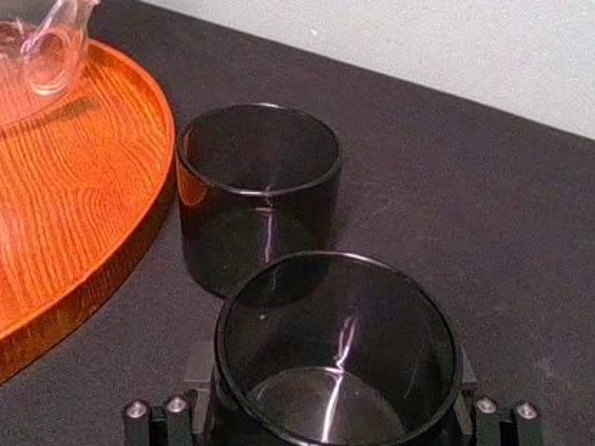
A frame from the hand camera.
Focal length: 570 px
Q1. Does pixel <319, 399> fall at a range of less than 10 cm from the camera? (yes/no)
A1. no

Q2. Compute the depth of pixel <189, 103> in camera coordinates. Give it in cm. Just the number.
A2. 36.0

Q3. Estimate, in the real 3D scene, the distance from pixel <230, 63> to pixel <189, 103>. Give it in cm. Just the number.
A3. 6.6

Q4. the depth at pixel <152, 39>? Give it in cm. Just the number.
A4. 43.4

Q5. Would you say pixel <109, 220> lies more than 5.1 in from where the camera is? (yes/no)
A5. yes

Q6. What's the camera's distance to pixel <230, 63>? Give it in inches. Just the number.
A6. 16.1

